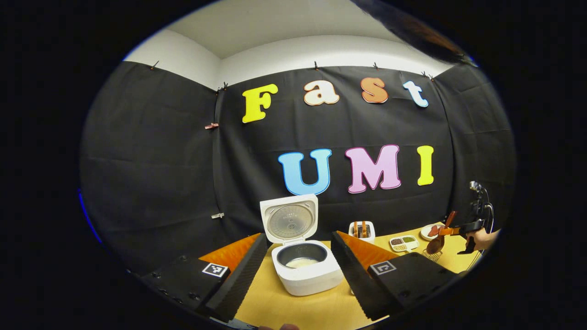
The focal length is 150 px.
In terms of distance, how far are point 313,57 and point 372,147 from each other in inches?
37.60

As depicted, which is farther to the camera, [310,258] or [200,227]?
[200,227]

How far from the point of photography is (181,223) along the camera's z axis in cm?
60.6

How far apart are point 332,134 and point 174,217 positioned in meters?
1.095

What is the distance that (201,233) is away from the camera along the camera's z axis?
0.715 m

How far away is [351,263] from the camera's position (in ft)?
0.263

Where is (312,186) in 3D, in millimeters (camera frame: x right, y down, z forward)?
(113, 132, 877)

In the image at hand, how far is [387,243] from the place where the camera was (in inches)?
23.60

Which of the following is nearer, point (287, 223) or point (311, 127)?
point (287, 223)

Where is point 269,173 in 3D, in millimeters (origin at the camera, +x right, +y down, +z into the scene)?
(-163, 43, 941)

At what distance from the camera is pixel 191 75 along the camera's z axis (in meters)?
0.779

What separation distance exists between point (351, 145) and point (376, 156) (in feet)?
0.579

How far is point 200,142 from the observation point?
856mm

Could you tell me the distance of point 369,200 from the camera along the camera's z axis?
2.620 ft

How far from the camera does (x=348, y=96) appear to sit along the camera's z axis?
31.89 inches

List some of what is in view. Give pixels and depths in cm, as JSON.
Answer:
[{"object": "open cooker", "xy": [306, 272], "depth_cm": 32.7}]

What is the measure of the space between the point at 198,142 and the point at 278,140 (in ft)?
1.835

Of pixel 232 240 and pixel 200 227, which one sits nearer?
pixel 200 227
